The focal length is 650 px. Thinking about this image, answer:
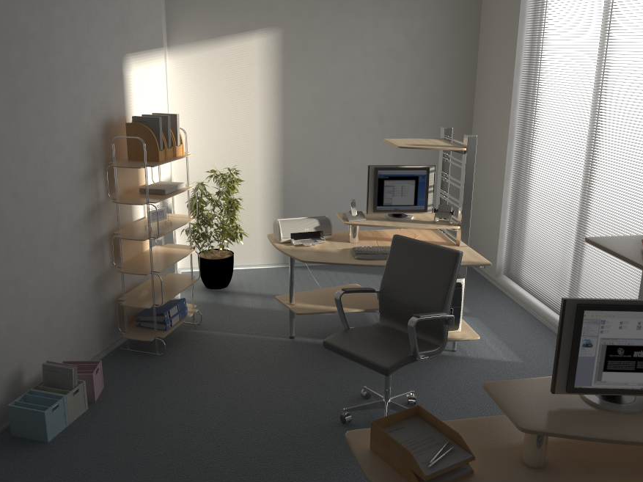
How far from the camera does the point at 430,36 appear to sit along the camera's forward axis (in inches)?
247

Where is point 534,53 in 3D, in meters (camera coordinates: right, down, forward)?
(1.85, -1.63, 5.63)

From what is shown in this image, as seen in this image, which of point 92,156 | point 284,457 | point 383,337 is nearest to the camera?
point 284,457

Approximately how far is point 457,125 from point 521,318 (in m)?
2.17

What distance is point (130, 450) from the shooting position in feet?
11.9

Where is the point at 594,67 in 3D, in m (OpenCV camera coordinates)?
(2.05, -1.31, 4.86)

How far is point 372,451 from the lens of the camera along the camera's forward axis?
239cm

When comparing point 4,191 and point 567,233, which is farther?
point 567,233

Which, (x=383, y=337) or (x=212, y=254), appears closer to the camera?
(x=383, y=337)

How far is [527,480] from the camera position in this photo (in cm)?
225

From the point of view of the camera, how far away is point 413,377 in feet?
14.6

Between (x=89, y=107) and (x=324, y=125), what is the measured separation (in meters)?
2.58

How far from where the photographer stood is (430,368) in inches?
180

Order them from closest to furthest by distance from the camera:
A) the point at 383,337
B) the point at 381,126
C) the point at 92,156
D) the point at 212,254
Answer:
the point at 383,337
the point at 92,156
the point at 212,254
the point at 381,126

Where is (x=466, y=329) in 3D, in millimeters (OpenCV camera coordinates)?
(1093, 662, 4895)

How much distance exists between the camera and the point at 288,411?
158 inches

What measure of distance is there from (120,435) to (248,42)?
3.72 m

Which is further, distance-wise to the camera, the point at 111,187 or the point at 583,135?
the point at 583,135

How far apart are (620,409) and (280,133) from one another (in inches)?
177

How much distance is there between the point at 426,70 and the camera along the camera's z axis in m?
6.37

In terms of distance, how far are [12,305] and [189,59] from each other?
3.02m

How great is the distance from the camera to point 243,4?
232 inches

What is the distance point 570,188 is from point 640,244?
2.83 metres
